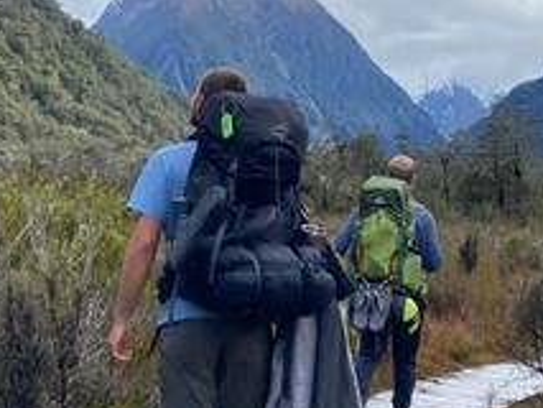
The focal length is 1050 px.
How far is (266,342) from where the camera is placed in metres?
3.66

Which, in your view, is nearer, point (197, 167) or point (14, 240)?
point (197, 167)

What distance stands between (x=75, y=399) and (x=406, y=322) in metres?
2.96

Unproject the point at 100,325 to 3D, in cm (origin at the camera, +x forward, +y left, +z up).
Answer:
(475, 78, -55)

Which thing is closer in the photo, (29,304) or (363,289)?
(29,304)

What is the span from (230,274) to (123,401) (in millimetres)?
1706

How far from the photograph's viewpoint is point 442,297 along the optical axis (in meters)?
12.9

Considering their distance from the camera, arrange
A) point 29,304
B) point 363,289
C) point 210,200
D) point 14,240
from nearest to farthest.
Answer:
point 210,200 → point 29,304 → point 14,240 → point 363,289

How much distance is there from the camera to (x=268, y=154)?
351 centimetres

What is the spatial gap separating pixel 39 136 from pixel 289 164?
245ft

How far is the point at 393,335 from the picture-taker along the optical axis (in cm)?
705

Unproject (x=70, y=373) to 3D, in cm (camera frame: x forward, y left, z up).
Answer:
(440, 86, -72)

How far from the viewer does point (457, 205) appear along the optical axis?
2480 cm

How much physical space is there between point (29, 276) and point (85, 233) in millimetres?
1430

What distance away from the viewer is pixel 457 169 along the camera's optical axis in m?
27.3

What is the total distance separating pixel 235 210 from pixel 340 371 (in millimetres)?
707

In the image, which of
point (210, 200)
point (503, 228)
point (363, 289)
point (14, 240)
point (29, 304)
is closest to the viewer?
point (210, 200)

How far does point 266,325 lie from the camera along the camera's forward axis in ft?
12.0

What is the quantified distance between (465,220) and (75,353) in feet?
58.8

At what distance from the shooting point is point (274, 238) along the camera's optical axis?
3539 mm

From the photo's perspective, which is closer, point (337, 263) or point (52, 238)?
point (337, 263)

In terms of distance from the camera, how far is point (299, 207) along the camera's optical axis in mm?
3671

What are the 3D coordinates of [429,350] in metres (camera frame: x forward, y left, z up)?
(11.26, -1.64, -1.54)
